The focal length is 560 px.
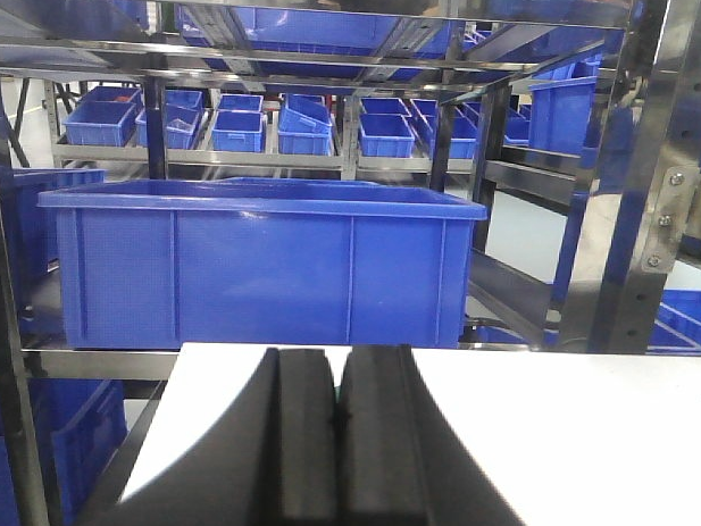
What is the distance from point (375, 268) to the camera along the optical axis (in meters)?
0.613

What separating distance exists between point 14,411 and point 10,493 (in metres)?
0.256

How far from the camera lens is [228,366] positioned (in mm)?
505

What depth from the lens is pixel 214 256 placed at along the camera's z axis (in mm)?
598

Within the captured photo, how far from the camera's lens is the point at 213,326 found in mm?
613

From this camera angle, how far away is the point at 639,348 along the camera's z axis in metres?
0.711

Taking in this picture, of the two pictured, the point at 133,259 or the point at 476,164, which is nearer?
the point at 133,259

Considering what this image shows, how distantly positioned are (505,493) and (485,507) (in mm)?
355

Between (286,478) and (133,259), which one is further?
(133,259)

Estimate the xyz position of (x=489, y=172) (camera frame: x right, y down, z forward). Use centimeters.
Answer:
(30.3, -19.9, 123.7)

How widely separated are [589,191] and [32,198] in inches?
29.15

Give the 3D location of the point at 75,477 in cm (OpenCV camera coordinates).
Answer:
(-42.3, 33.0, 87.7)

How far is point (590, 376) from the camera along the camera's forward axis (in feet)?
1.743

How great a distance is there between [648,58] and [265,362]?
1.905 feet

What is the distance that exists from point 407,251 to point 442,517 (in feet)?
1.791

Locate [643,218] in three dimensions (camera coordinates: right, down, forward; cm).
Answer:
(32.9, -5.0, 64.5)

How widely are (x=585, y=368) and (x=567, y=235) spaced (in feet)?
0.549

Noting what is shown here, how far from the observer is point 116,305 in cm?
60.6

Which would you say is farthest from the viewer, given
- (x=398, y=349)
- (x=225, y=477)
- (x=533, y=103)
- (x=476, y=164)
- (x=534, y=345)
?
(x=476, y=164)

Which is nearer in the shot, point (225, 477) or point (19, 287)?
point (225, 477)

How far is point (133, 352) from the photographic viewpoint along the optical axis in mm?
615

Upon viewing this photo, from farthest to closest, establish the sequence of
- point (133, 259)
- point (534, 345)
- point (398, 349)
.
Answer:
point (534, 345) > point (133, 259) > point (398, 349)

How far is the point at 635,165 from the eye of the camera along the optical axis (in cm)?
60.8
